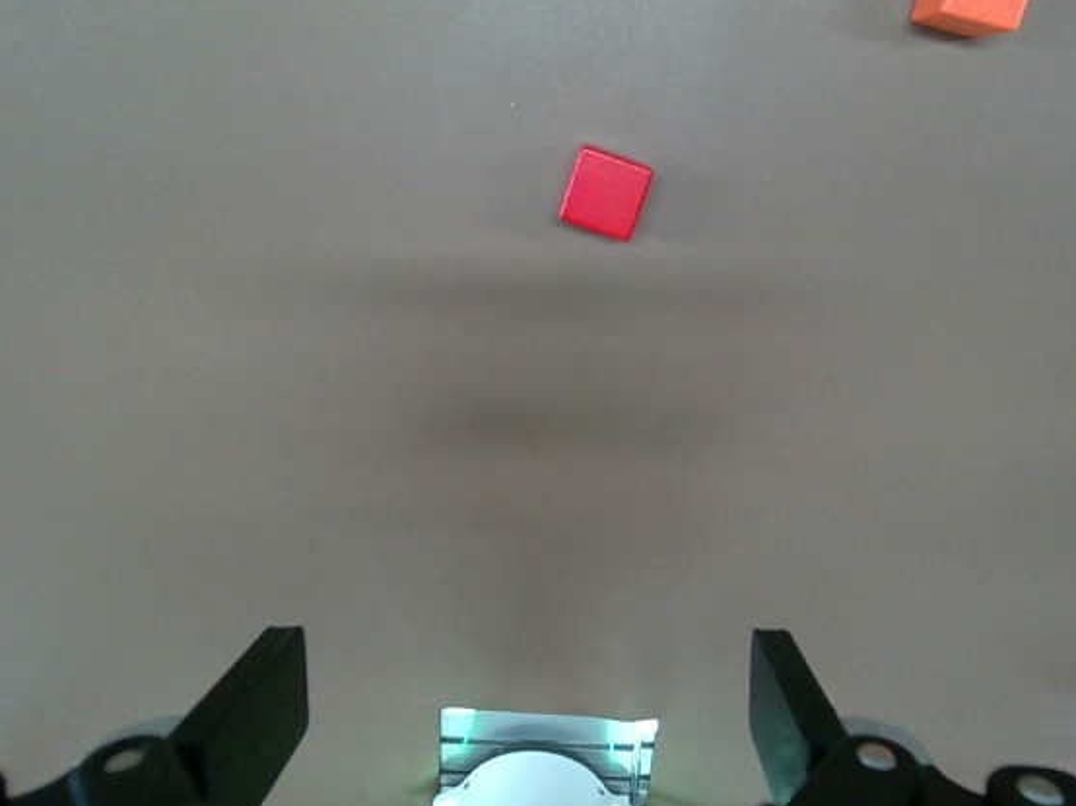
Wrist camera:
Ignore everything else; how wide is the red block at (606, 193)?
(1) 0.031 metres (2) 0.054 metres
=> 2
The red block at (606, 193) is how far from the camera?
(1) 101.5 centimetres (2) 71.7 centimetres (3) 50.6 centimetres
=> 3
